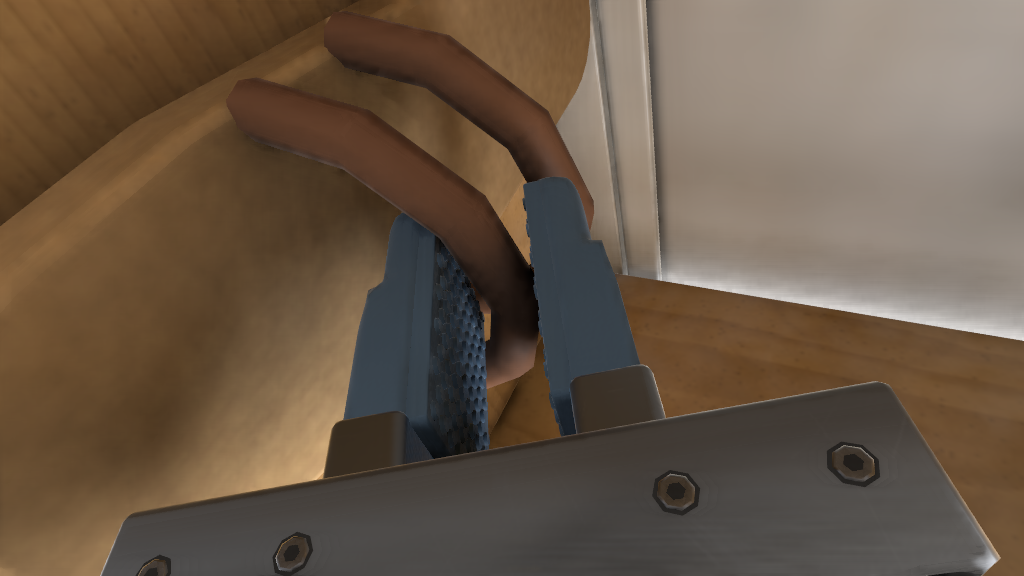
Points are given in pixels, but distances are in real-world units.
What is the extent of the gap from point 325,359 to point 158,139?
0.203ft

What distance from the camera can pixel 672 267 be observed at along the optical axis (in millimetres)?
412

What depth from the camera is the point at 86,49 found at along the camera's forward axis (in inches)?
5.00

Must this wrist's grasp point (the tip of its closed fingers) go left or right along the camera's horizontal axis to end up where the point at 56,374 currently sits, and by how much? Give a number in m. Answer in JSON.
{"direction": "left", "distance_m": 0.070}

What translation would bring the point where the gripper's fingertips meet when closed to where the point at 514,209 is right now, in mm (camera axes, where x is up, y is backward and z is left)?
(37, -186, -4)

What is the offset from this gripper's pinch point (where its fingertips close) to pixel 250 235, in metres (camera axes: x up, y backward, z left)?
(0.004, 0.014, 0.051)

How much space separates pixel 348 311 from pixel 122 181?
0.060 m

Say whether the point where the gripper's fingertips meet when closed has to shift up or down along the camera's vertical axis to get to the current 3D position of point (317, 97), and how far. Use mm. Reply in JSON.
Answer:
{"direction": "up", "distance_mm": 29}

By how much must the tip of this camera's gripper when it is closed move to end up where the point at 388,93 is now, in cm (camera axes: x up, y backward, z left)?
(4.2, -1.3, 2.9)

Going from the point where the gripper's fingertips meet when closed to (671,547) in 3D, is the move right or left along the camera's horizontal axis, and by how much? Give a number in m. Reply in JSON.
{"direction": "right", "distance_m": 0.018}

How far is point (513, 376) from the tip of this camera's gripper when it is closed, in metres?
0.029

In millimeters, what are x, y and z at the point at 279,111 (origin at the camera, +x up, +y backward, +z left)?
(32, -105, 43)

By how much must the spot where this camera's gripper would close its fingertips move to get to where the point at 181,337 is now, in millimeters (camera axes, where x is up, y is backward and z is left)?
(-16, 23, 60)

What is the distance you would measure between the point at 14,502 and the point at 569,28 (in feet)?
0.718

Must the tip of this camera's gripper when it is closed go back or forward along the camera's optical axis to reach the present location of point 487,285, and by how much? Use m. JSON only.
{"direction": "back", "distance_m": 0.019}

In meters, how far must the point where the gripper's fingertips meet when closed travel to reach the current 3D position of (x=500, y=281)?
0.021

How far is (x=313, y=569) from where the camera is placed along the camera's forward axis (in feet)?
0.207

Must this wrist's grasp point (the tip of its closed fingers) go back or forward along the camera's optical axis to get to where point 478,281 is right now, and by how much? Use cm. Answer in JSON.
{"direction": "back", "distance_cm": 1.9}

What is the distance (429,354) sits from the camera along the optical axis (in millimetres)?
91

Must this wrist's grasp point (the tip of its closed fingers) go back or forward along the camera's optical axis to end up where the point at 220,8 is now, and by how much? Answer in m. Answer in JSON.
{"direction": "forward", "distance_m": 0.021}
